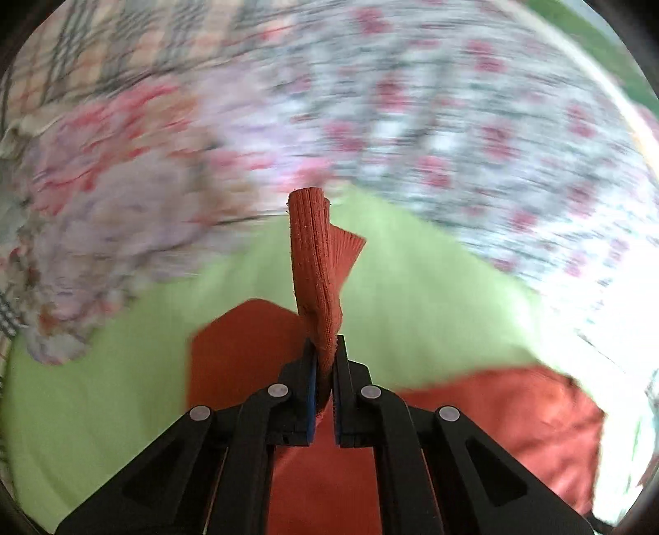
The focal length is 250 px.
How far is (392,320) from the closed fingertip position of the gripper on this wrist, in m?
0.142

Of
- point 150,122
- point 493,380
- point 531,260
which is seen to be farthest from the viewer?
point 531,260

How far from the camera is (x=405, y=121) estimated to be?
0.866 ft

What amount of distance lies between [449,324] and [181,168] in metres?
0.316

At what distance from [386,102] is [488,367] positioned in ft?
1.144

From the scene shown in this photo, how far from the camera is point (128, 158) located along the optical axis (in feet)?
0.451

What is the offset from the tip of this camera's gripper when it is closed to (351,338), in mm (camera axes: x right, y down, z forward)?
(25, 24, 106)

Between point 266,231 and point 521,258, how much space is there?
35.8cm

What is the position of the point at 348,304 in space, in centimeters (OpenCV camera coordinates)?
(2.4, 2.9, 25.4)

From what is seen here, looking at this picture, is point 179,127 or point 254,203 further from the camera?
point 254,203

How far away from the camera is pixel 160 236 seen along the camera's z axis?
0.611 feet

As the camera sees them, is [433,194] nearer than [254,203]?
No

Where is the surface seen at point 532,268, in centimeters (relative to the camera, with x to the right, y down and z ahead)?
(32.4, -1.2, 29.8)

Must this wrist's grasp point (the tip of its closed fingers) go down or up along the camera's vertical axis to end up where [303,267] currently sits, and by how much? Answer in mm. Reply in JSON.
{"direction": "up", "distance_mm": 38}

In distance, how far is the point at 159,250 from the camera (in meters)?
0.192

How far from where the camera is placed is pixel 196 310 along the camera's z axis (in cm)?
21.9

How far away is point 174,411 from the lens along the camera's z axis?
0.155 meters

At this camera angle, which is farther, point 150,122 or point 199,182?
point 199,182

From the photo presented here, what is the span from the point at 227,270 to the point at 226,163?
4.25 inches

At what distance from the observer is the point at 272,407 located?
2.66 inches

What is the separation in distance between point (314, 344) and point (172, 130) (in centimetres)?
20.4

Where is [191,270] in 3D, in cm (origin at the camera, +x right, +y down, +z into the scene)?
(-13.6, -0.5, 23.6)

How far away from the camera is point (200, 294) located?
23.0cm

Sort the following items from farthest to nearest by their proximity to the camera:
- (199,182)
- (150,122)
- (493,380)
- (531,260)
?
(531,260), (493,380), (199,182), (150,122)

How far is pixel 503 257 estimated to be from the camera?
307 millimetres

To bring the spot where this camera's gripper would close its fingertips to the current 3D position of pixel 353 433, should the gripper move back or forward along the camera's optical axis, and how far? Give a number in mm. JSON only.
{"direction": "back", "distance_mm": 67}

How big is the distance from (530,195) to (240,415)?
0.366 m
